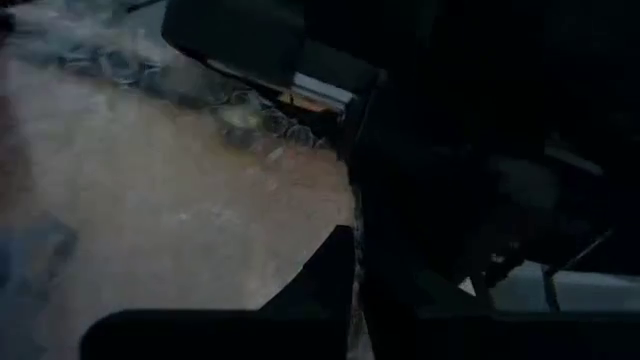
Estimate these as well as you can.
Which object lies further away from the lens, the point at (133,275) or the point at (123,214)?
Answer: The point at (123,214)
depth check: the point at (201,256) vs the point at (306,286), which is farther
Answer: The point at (201,256)
What's the camera depth reading for the point at (118,271)? Use m. Roughly is fine.
Answer: 0.25 metres
